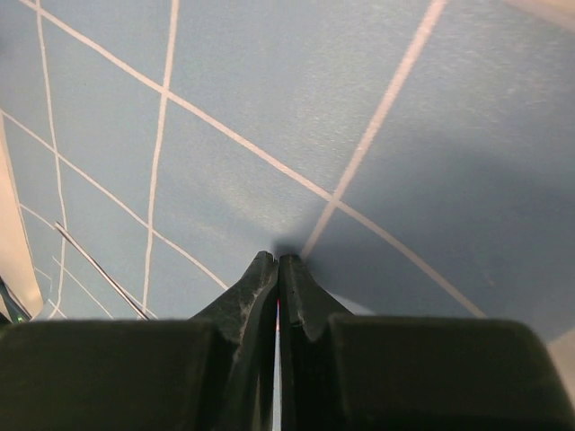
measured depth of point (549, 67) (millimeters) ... 81
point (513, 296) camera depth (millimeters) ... 112
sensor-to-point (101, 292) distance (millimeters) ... 281
